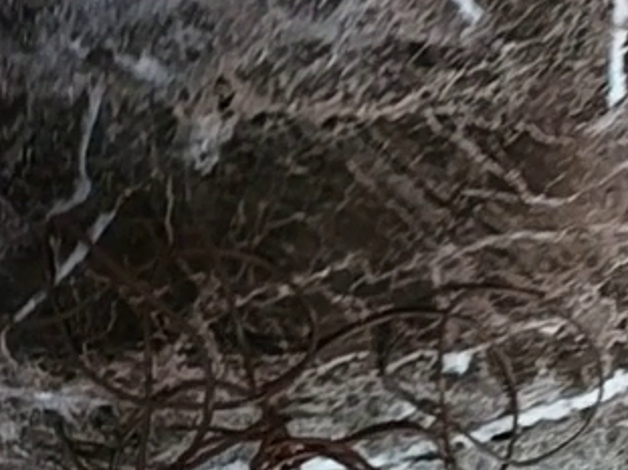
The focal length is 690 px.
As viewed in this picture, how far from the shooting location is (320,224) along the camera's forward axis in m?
0.191

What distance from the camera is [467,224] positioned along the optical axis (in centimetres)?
20.0

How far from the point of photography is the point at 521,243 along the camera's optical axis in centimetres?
20.4

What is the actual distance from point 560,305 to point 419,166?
6.4 centimetres

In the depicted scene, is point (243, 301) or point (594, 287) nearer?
point (243, 301)

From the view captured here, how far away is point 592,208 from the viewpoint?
0.687ft

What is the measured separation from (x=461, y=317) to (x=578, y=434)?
61 millimetres

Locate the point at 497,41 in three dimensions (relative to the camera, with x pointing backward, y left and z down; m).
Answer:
(-0.202, -0.057, -0.057)

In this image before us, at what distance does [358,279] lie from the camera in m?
0.193

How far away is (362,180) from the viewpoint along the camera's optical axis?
193mm

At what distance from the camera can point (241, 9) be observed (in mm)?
186

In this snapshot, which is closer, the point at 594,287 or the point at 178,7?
the point at 178,7

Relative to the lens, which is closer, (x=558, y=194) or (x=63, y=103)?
(x=63, y=103)

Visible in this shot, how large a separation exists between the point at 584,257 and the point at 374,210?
0.236ft

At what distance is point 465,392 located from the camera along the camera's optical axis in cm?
20.1

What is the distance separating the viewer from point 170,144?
0.598ft

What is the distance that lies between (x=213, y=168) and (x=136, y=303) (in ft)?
0.138

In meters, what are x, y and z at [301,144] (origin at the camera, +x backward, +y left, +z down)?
(-0.190, 0.003, -0.025)

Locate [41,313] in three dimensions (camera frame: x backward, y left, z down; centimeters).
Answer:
(-17.6, 7.3, 2.2)

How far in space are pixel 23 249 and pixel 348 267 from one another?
0.292 ft

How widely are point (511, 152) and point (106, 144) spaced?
118mm
